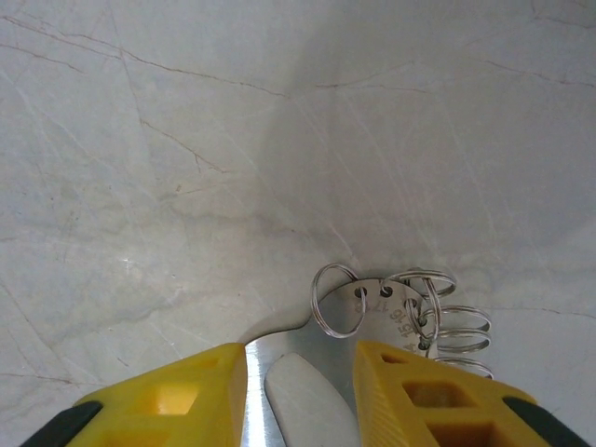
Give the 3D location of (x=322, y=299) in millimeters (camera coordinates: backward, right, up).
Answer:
(-125, 10, -25)

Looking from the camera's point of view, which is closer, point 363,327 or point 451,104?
point 451,104

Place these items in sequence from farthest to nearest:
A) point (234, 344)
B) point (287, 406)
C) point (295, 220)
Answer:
point (287, 406), point (295, 220), point (234, 344)

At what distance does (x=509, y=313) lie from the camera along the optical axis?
130mm

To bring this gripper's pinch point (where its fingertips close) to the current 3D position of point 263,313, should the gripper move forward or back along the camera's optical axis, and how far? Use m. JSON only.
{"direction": "forward", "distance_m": 0.034}

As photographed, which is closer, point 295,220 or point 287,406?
point 295,220

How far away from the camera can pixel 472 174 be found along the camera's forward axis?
111 millimetres

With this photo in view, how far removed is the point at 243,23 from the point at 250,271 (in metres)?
0.07

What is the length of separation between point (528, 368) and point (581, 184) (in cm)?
7.3

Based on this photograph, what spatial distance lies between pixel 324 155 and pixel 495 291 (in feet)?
0.26

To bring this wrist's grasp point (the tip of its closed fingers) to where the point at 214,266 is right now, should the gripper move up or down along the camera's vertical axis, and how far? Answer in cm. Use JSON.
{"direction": "up", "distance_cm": 2.1}

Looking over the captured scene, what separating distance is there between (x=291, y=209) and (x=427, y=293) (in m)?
0.06

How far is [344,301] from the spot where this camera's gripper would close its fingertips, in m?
0.04

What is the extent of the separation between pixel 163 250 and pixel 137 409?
5.9 centimetres

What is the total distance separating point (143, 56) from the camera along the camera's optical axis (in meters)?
0.10

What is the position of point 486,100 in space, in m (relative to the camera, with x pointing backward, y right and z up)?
(-0.103, 0.055, 0.035)

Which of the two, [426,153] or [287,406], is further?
[287,406]

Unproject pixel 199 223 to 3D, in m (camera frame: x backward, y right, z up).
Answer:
(-0.114, -0.029, 0.001)

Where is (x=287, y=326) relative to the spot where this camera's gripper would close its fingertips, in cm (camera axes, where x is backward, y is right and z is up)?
(-3.7, -0.4, -0.1)

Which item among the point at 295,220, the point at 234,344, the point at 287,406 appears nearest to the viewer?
the point at 234,344

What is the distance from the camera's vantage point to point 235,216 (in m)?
0.11

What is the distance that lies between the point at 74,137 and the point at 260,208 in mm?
56

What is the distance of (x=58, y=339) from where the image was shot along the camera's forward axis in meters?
0.13

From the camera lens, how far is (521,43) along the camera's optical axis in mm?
98

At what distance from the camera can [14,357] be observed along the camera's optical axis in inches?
5.13

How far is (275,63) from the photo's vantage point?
0.321 feet

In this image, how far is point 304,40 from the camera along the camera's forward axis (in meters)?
0.10
